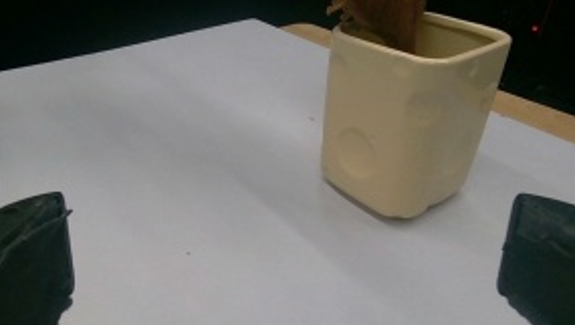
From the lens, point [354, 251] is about 10.5 in away.
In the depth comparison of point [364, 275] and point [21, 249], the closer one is point [21, 249].
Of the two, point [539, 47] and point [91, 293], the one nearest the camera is point [91, 293].
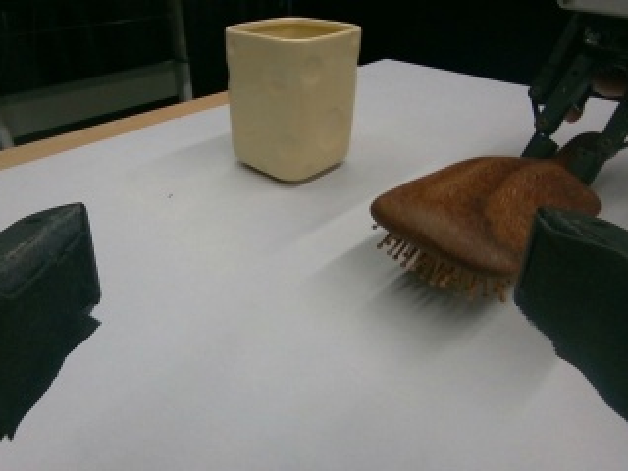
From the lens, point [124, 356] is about 7.8 in away.
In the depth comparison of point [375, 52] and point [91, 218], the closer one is point [91, 218].
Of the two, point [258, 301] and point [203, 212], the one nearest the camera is point [258, 301].
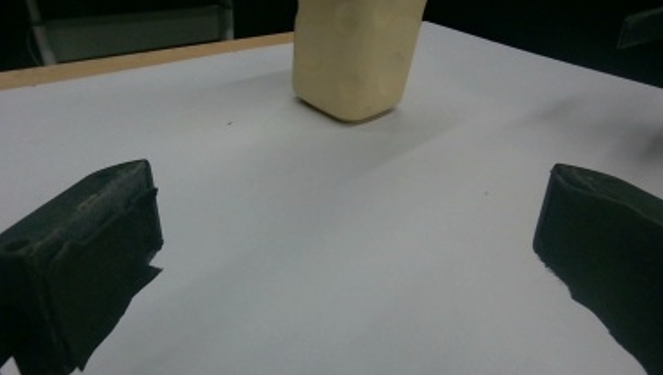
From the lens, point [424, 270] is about 7.8 in away.
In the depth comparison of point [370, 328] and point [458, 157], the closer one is point [370, 328].
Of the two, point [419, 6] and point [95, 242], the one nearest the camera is point [95, 242].
